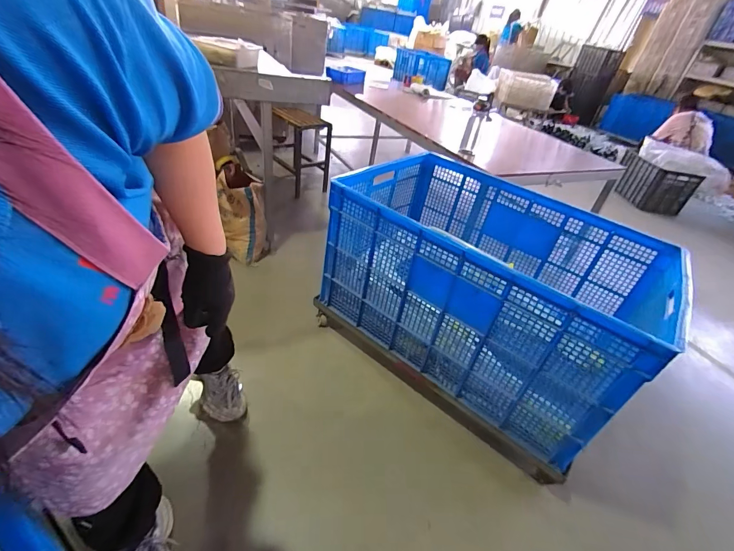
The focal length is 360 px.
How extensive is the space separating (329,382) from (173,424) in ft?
1.691

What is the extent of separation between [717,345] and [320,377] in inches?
87.43

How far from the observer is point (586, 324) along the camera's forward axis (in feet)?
2.867

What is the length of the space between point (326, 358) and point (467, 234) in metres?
0.893

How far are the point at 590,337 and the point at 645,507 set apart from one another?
0.688 metres

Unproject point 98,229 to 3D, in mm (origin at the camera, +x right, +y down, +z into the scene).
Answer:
(-143, -25, 193)

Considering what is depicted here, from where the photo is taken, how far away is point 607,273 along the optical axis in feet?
4.648

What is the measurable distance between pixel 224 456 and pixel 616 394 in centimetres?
110.3

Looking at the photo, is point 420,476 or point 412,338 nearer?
point 420,476

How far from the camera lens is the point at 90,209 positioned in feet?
0.594

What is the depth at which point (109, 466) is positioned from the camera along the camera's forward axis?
0.560 metres

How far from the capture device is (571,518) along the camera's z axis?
1.057m

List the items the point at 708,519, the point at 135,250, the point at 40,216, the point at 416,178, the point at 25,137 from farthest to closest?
the point at 416,178
the point at 708,519
the point at 135,250
the point at 40,216
the point at 25,137

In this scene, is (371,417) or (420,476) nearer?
(420,476)

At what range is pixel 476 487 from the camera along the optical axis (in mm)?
1086

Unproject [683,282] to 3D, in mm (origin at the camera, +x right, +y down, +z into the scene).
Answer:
(903, 20, 1035)

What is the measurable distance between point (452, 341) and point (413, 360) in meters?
0.203

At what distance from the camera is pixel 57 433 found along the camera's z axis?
1.599 ft

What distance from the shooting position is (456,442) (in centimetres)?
118.6

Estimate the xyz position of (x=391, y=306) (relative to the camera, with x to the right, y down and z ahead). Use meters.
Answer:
(0.090, 0.114, 1.314)

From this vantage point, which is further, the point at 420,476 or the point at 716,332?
the point at 716,332

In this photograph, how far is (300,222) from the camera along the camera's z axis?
2.598m

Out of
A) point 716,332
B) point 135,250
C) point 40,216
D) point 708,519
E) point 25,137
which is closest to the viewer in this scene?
point 25,137
